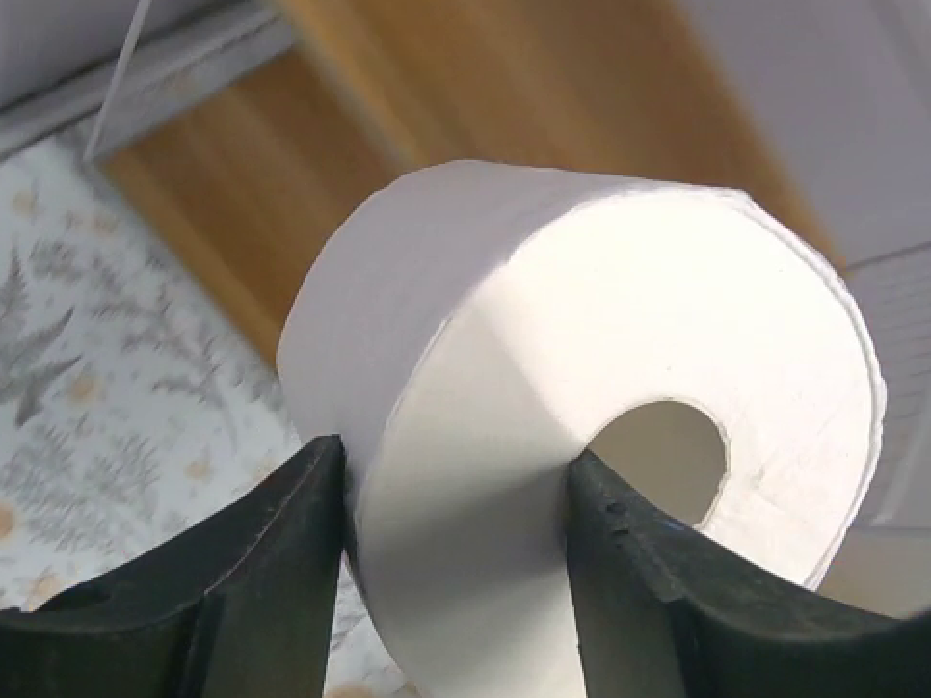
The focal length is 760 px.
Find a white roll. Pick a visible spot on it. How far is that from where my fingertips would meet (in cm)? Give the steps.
Where the fingertips would meet: pixel (454, 463), depth ≈ 14.9 cm
White roll: pixel (496, 311), depth ≈ 12.0 cm
Ahead = object depth - fingertip depth = 12.0 - 14.9 = -2.9 cm
Right of the fingertips ≈ 0.7 cm
Down from the fingertips ≈ -2.7 cm
Distance = sqrt(ahead^2 + right^2 + down^2) = sqrt((-2.9)^2 + 0.7^2 + (-2.7)^2) = 4.0 cm
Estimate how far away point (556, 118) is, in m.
0.298
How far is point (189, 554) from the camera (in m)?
0.089
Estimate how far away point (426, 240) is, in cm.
14.1
